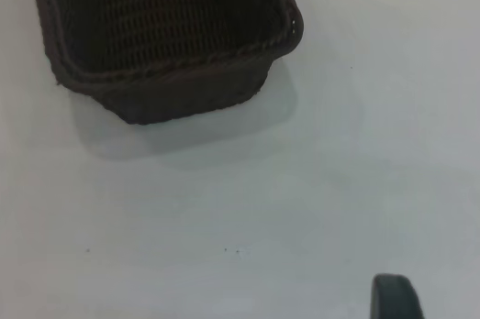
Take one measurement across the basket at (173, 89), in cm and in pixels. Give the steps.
Actual size ≈ 18.6 cm
Edges: (42, 38), (301, 38)
Apparent size = 301 - 42 = 259 px
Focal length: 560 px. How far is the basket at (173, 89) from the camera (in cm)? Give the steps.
Depth = focal length × actual size / apparent size = 560 × 18.6 / 259 = 40.2 cm
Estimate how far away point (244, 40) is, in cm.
52.4
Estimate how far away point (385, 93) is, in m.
0.553
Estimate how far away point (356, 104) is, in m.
0.542
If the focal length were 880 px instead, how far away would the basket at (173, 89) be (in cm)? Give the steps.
Depth = focal length × actual size / apparent size = 880 × 18.6 / 259 = 63.2 cm
